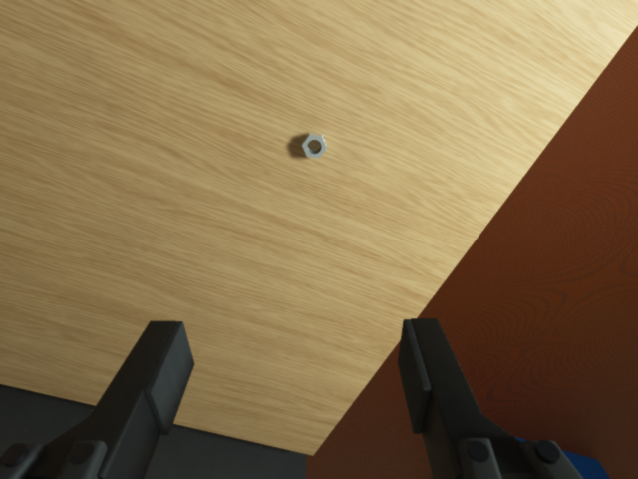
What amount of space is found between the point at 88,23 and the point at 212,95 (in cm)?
10.2

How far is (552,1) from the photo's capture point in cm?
28.5

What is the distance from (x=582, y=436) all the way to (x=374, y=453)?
3.345ft

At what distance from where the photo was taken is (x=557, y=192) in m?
1.147

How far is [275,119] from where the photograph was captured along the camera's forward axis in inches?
12.76

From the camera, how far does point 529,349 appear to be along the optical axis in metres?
1.494

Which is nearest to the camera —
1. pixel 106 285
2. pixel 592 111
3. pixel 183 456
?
pixel 106 285

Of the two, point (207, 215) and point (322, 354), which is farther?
point (322, 354)

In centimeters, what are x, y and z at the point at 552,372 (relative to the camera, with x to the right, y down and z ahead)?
(99.1, 56.4, 156.7)

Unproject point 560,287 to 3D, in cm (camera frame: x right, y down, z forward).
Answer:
(87.5, 17.5, 133.8)

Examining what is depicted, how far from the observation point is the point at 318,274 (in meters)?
0.409

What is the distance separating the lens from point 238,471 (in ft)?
1.879

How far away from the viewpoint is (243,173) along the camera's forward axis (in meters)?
0.348

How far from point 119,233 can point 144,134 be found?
0.363 feet

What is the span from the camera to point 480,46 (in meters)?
0.299

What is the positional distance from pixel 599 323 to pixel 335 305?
1.484m

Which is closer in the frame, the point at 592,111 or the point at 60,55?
the point at 60,55

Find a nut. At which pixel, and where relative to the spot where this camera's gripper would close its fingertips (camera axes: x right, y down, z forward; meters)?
(311,152), offset (0.002, -0.113, 0.207)
